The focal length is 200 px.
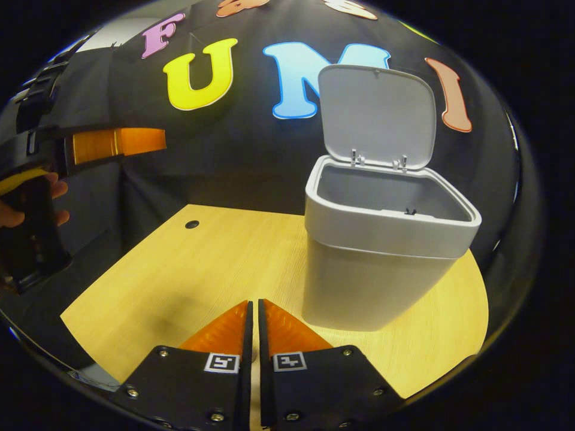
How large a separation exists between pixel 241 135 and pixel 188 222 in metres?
0.401

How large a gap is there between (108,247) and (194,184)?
64.1 centimetres

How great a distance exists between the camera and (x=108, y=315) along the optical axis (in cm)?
23.2

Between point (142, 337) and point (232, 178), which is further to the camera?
point (232, 178)

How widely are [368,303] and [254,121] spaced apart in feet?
1.761

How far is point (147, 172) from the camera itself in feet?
2.141

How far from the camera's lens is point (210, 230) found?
587mm

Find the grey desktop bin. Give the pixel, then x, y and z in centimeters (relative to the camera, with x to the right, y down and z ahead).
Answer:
[378, 275], at (11.4, 7.9, 20.2)

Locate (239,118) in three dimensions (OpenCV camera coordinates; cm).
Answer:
(-12.2, -31.6, 46.8)

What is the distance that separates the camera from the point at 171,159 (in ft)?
1.946

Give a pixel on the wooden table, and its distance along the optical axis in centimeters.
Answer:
(205,263), 44.6 centimeters

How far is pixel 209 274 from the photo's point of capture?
41.3 cm

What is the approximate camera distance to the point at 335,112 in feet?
0.849

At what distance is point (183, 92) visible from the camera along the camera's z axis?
410mm

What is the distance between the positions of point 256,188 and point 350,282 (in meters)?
0.475

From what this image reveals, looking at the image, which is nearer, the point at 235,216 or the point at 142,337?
the point at 142,337

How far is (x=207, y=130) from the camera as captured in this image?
503 mm

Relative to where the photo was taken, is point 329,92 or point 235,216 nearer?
point 329,92

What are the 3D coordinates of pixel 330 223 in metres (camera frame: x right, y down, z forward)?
(0.042, 0.009, 0.181)
